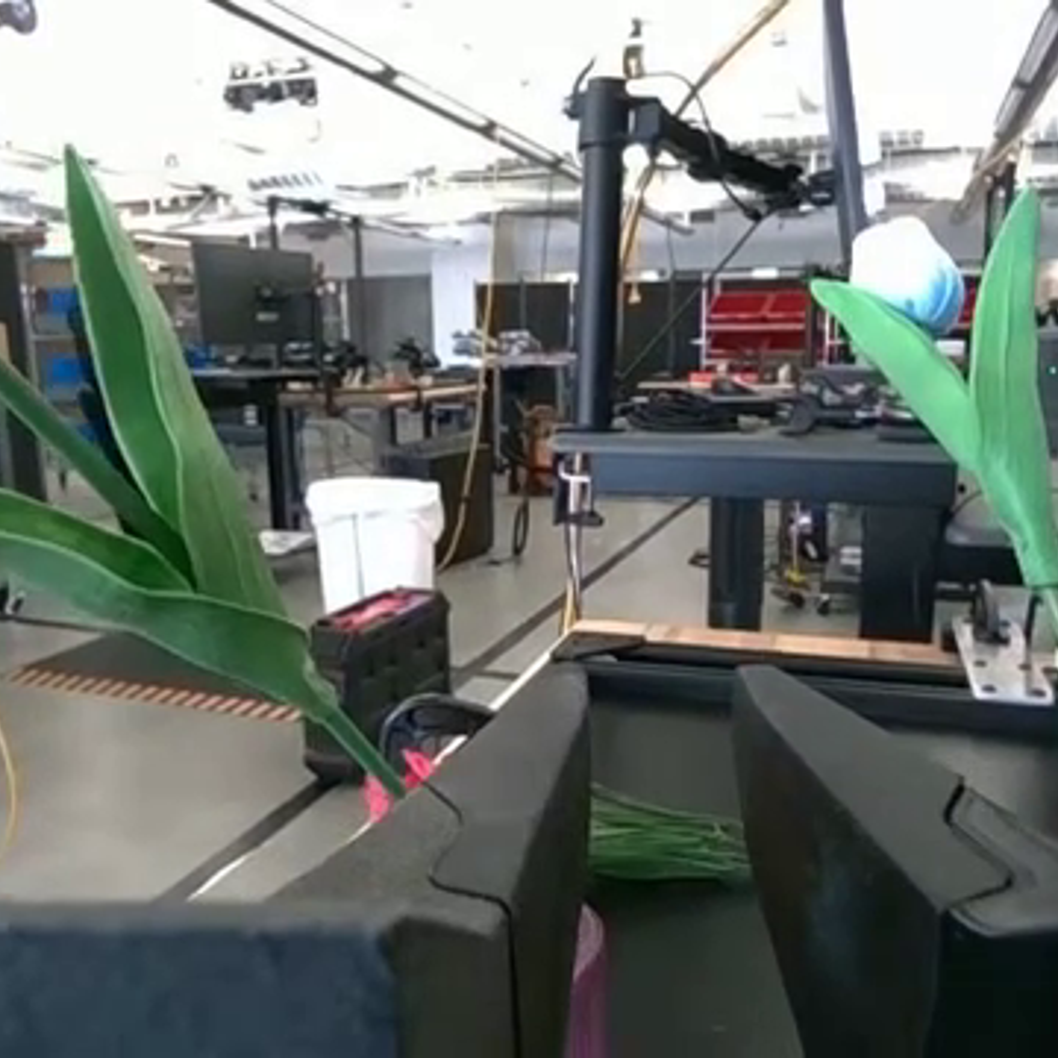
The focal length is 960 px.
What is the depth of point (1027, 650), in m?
0.709
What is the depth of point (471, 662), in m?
3.264
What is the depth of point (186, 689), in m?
3.006
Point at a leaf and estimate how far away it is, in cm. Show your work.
Pixel: (154, 409)
Edge pixels: (110, 410), (188, 376)
Apparent span = √((188 − 110)² + (410 − 376)²) = 85 px
Actual span ≈ 1.4 cm
Depth = focal length × actual span ÷ apparent span = 960 × 1.4 ÷ 85 = 15.8 cm
